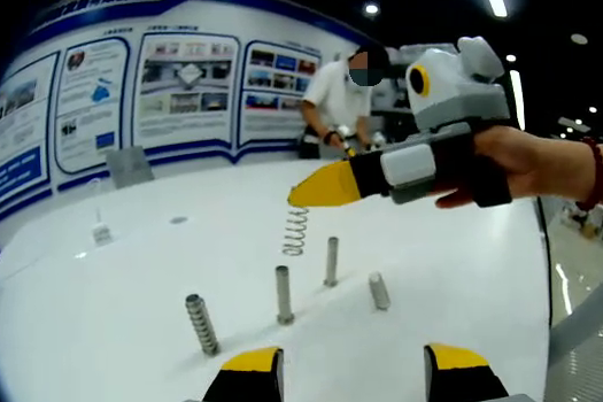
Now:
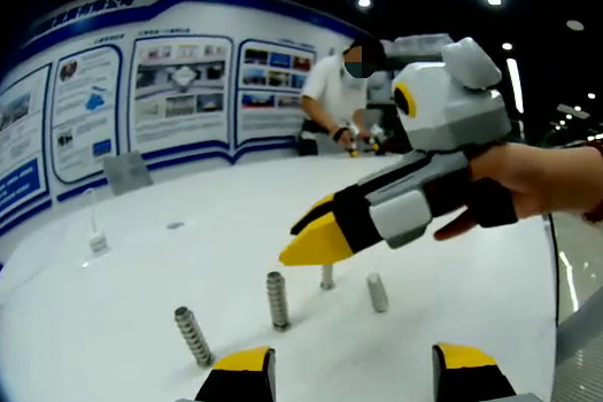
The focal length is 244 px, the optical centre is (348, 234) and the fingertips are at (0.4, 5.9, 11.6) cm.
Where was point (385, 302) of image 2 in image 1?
[386, 299]
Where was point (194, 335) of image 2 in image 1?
[203, 323]
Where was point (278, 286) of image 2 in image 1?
[285, 280]
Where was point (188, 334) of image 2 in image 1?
[198, 321]
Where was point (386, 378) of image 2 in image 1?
[386, 373]
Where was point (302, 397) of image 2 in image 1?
[305, 393]
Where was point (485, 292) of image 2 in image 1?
[480, 294]
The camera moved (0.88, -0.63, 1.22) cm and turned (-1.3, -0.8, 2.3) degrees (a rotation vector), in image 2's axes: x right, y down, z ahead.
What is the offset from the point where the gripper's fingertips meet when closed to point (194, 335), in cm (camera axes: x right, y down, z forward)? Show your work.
Match in image 1: (203, 323)
Lens distortion: too large to triangulate
Depth by eye ≈ 14.3 cm
Right of the camera ≈ -11.4 cm
Down from the camera ≈ 7.5 cm
From the fingertips = (right, down, depth) − fingertips = (-11.4, 7.5, 14.3) − (0.4, 5.9, 11.6) = (-11.8, 1.6, 2.7) cm
If I closed now, would that point be between the fingertips? no
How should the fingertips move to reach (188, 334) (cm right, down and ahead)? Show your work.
Match in image 1: (198, 321)
Lens distortion: too large to triangulate
Depth by eye ≈ 13.8 cm
Right of the camera ≈ -11.6 cm
Down from the camera ≈ 7.3 cm
From the fingertips = (right, down, depth) − fingertips = (-11.6, 7.3, 13.8) − (0.4, 5.9, 11.6) = (-12.0, 1.4, 2.2) cm
If I closed now, would that point be between the fingertips? no
